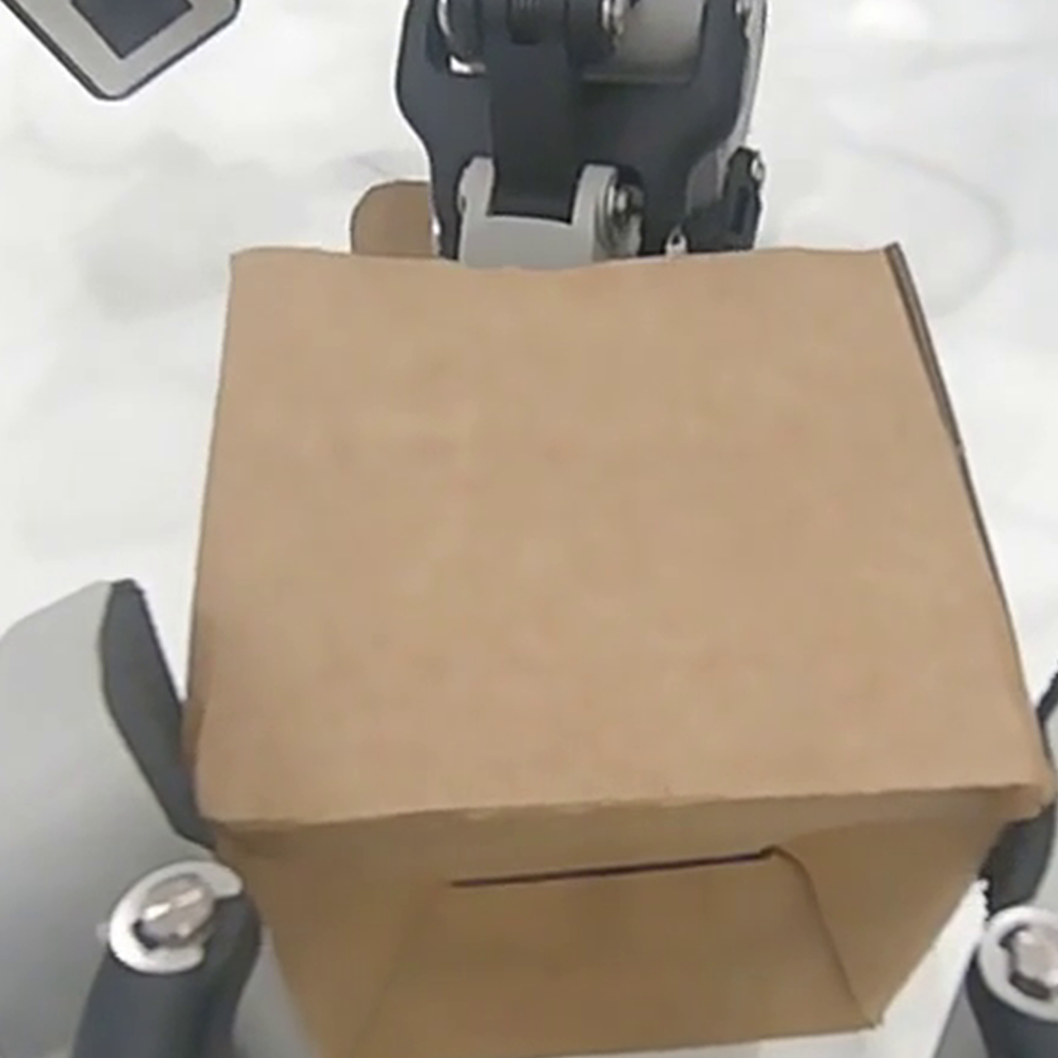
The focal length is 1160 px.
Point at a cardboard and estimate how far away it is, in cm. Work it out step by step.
Pixel: (607, 693)
Endpoints: (188, 662), (1020, 662)
Span in pixels = 1020 - 188 = 832 px
Physical span ≈ 7.5 cm
Depth = focal length × physical span / span in pixels = 1160 × 7.5 / 832 = 10.5 cm
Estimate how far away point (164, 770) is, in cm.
9.6
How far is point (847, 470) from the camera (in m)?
0.123
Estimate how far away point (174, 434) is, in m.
0.224
